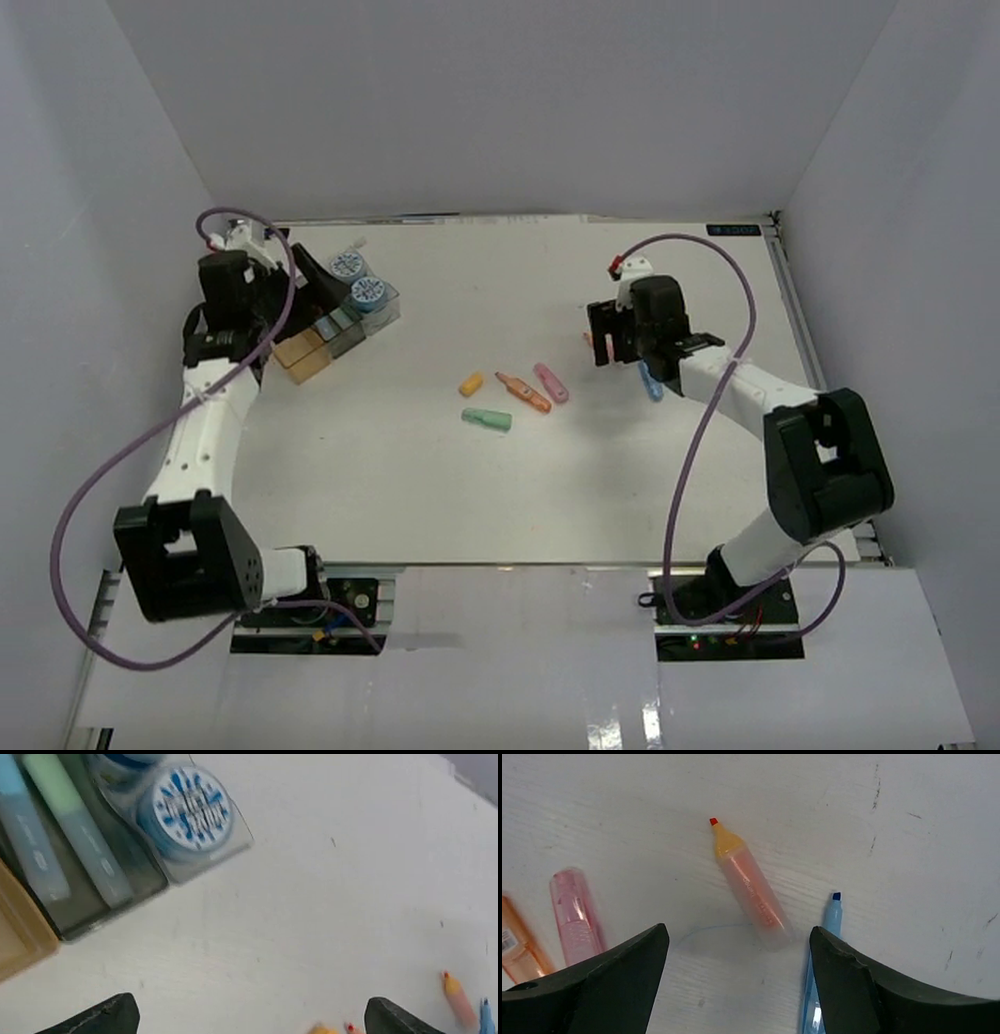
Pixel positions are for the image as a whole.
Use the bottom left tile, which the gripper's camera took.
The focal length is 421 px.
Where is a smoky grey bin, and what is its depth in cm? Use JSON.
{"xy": [102, 916], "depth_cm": 27.0}
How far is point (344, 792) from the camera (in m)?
0.474
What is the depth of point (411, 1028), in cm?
10.8
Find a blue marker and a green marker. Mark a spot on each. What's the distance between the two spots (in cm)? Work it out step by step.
Blue marker: pixel (19, 809), depth ≈ 28.0 cm
Green marker: pixel (75, 824), depth ≈ 29.8 cm
Offset in the image plane ≈ 3.0 cm
Depth offset = 29.8 - 28.0 = 1.8 cm
Distance = sqrt(offset in the image plane^2 + depth offset^2) = sqrt(3.0^2 + 1.8^2) = 3.5 cm
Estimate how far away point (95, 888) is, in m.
0.316
